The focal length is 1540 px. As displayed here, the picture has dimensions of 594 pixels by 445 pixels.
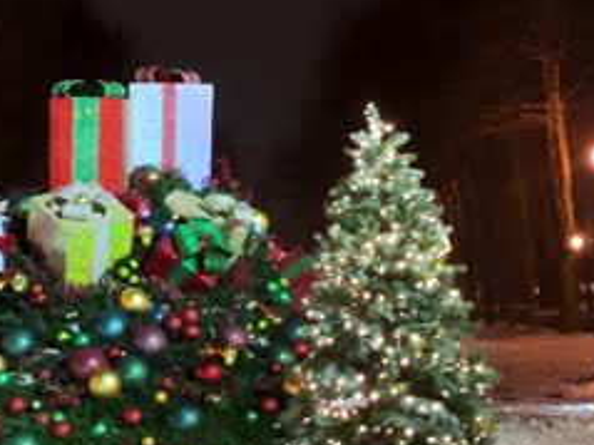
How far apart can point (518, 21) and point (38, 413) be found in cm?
2521

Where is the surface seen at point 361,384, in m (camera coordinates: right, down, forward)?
(0.33, 0.82, 7.82)

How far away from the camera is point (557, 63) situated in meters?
33.0

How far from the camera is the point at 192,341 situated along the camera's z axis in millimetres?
13316

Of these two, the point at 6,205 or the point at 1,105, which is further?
the point at 1,105

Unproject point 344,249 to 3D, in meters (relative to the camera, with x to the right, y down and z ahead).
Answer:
(0.24, 0.14, 7.97)

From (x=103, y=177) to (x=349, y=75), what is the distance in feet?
126

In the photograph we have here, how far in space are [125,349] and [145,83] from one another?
3350 mm

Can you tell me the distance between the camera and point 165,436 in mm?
12765

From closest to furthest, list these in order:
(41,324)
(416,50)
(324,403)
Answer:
(324,403) < (41,324) < (416,50)

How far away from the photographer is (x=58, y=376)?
12.9m

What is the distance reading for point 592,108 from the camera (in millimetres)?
36885

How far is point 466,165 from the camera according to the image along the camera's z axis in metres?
44.9

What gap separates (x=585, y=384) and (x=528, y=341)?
11123mm

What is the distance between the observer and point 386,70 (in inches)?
1885

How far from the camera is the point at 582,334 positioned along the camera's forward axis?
110 feet

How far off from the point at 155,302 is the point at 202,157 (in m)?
2.31

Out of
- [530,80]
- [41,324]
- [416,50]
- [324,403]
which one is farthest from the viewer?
[416,50]

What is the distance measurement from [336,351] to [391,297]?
1.30ft

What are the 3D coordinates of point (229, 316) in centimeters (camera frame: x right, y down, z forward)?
(-59, 84, 1363)

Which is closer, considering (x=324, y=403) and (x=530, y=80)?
(x=324, y=403)

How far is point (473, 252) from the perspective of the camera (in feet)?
156

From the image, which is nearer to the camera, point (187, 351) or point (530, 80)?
point (187, 351)
